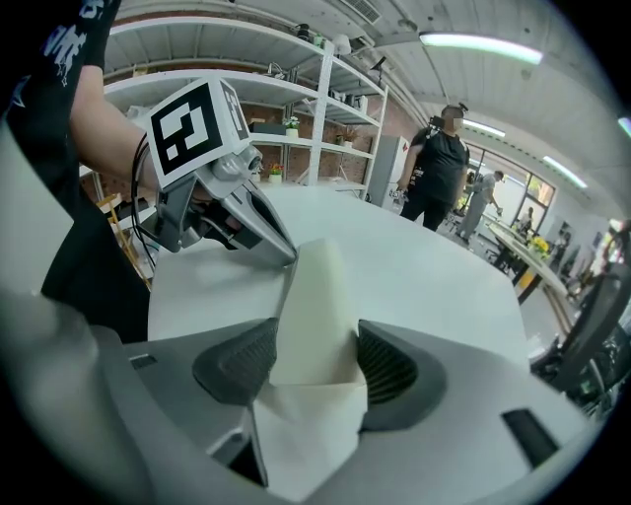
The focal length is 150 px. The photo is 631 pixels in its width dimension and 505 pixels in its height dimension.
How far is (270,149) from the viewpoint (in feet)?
4.86

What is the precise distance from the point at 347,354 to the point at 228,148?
17.4cm

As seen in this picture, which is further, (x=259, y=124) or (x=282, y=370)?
(x=259, y=124)

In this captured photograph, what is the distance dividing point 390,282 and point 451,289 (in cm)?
11.6

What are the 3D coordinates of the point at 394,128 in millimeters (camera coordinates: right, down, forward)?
(1803, -2805, 2676)

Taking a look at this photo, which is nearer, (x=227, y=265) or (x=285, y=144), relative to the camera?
(x=227, y=265)

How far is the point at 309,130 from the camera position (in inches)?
63.72

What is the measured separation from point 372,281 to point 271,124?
48.44 inches

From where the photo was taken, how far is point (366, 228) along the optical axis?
0.34 metres

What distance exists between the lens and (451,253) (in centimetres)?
29.2

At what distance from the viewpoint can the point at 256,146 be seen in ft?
4.52

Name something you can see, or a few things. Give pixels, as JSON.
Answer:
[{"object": "case", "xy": [314, 307]}]

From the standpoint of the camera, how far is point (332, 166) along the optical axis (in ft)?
7.24

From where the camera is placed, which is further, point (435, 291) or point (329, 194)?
point (329, 194)

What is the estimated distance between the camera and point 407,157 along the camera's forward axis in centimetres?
110.8

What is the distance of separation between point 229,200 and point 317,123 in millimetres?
1394

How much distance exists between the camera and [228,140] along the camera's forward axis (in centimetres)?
8.2

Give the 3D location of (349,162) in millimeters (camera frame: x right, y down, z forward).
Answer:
(565, -1531, 2382)
